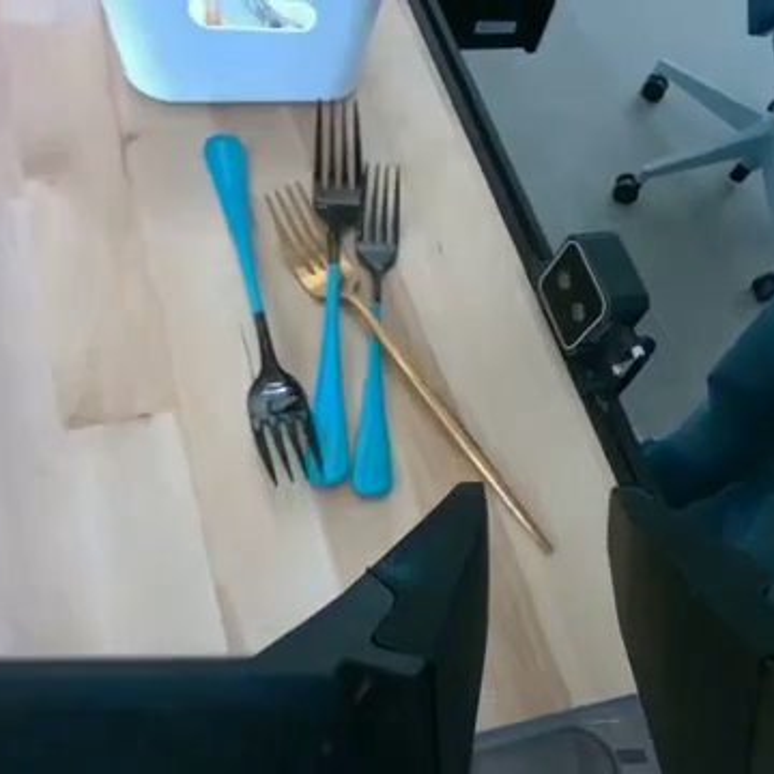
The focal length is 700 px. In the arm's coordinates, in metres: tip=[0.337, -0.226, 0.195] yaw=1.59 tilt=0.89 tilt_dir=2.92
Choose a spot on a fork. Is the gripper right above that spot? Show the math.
Fork: at (336, 130)
Going straight down, the gripper lands at: (374, 673)
Offset right in the picture ≈ -0.046 m
Offset up in the picture ≈ 0.281 m
Picture right, in the arm's axes = (cos(yaw), sin(yaw)) = (cos(1.59), sin(1.59)) = (-0.019, 1.000)
Picture up, in the arm's axes = (-sin(yaw), cos(yaw)) = (-1.000, -0.019)
Move = offset right × picture right + offset up × picture up = -0.046 × (-0.019, 1.000) + 0.281 × (-1.000, -0.019) = (-0.280, -0.051) m
New position = tip + move = (0.337, -0.226) + (-0.280, -0.051) = (0.057, -0.277) m
Distance to move = √((-0.280)² + (-0.051)²) = 0.285 m
Lined up (within 0.02 m)? 0.285 ≥ 0.02, so no
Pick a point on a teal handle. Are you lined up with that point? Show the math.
Teal handle: at (226, 153)
Going straight down, the gripper lands at: (374, 673)
Offset right in the picture ≈ -0.098 m
Offset up in the picture ≈ 0.247 m
Picture right, in the arm's axes = (cos(yaw), sin(yaw)) = (cos(1.59), sin(1.59)) = (-0.019, 1.000)
Picture up, in the arm's axes = (-sin(yaw), cos(yaw)) = (-1.000, -0.019)
Move = offset right × picture right + offset up × picture up = -0.098 × (-0.019, 1.000) + 0.247 × (-1.000, -0.019) = (-0.245, -0.103) m
New position = tip + move = (0.337, -0.226) + (-0.245, -0.103) = (0.092, -0.329) m
Distance to move = √((-0.245)² + (-0.103)²) = 0.266 m
Lined up (within 0.02 m)? 0.266 ≥ 0.02, so no
